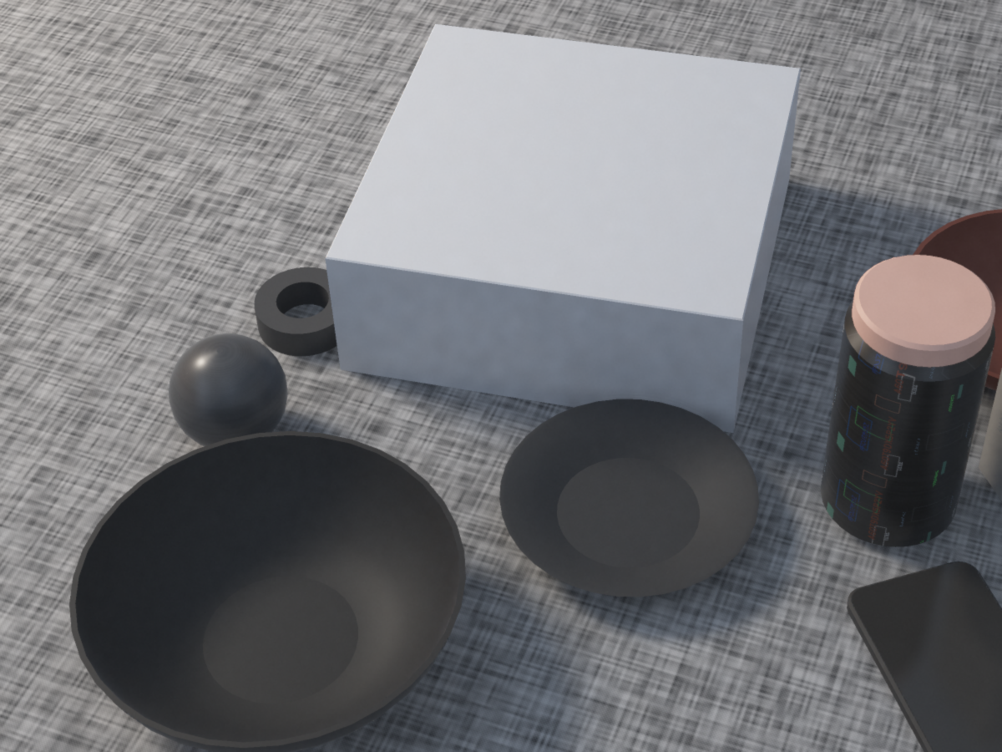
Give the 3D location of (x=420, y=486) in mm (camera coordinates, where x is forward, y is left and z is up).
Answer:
(951, 42, -58)

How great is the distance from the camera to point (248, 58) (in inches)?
51.44

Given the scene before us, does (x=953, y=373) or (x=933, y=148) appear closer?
(x=953, y=373)

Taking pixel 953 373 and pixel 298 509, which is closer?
pixel 953 373

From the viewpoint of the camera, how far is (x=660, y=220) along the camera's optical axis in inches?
40.67

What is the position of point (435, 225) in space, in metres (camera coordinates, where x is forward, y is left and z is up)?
(1.036, 0.037, 0.086)

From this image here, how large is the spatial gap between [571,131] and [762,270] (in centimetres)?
14.2

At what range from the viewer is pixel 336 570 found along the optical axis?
3.195 ft

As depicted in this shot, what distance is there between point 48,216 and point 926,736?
2.142 feet

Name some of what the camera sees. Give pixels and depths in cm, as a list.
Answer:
- bowl [268,591]: 96.7 cm
- jar [907,398]: 89.1 cm

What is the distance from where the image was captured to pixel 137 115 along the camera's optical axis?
4.149 ft

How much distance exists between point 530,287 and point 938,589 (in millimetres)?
270

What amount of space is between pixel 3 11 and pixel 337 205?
1.155 feet

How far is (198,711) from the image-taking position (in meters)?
0.909

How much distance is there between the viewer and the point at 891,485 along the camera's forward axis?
0.937 m

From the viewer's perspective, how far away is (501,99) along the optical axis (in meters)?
1.116

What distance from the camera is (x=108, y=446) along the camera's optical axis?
3.442 feet

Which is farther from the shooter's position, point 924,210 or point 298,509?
point 924,210
